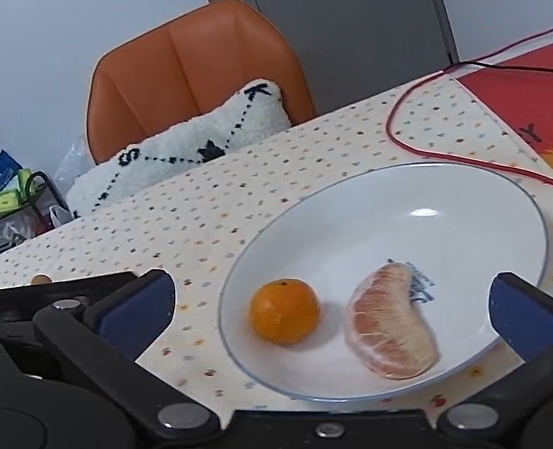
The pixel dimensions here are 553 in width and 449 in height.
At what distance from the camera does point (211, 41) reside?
98.9 centimetres

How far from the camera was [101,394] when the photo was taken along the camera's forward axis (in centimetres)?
6.8

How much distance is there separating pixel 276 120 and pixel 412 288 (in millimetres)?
687

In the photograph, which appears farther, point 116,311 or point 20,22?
point 20,22

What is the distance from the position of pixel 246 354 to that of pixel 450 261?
141 mm

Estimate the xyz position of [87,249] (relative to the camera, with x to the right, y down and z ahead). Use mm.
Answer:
(-230, 35, 571)

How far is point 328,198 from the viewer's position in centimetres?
37.7

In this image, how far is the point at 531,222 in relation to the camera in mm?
261

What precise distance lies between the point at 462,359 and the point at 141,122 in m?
0.924

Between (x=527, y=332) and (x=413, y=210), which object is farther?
(x=413, y=210)

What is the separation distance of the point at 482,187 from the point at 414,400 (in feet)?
0.503

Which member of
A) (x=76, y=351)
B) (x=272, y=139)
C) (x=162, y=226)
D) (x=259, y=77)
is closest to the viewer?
(x=76, y=351)

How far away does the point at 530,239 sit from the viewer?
255mm

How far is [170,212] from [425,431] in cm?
52.4

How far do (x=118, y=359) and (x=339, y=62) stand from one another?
1.978 meters

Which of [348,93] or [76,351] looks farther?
[348,93]

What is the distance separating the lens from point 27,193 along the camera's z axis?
6.336 feet

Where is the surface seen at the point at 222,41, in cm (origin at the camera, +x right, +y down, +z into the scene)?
(-12.0, -38.1, 98.4)

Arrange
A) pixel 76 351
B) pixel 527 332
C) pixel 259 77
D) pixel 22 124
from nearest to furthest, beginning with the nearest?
pixel 76 351
pixel 527 332
pixel 259 77
pixel 22 124

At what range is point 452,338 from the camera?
0.842 ft

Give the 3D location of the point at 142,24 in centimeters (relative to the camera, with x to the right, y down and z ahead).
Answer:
(-55.4, -77.7, 179.7)

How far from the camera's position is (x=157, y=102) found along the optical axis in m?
1.017

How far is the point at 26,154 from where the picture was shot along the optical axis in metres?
2.046
